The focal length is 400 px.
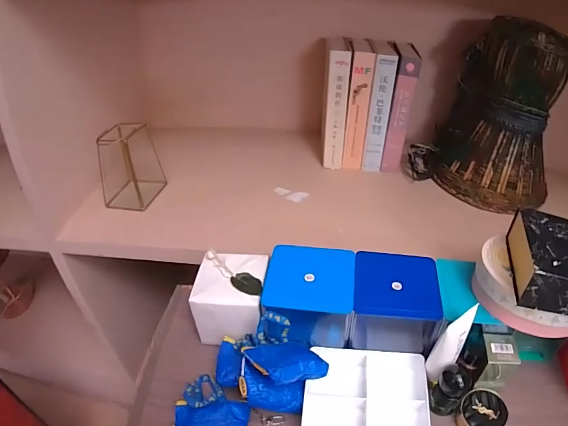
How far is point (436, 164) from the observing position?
0.828m

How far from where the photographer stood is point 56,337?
1.209 m

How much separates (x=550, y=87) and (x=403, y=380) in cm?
59.2

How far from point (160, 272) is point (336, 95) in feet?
1.605

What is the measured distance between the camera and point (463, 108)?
764mm

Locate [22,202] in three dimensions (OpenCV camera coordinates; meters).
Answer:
(-0.508, -0.048, 0.652)

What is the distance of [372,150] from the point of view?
827 mm

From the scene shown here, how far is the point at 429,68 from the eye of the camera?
2.766 ft

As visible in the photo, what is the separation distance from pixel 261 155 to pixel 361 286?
18.87 inches

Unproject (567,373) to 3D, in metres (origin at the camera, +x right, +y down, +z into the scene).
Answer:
(0.464, 0.249, 0.491)

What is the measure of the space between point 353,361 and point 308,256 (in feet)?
0.535

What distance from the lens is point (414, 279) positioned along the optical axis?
1.716 ft

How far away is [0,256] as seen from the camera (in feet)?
3.747

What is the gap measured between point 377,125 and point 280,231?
0.302 metres

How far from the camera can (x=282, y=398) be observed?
46.2 centimetres

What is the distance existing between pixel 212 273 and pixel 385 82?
1.578 ft

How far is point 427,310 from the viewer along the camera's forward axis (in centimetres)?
48.6

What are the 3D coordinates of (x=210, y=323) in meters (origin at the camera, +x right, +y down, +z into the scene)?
(-0.108, 0.153, 0.545)
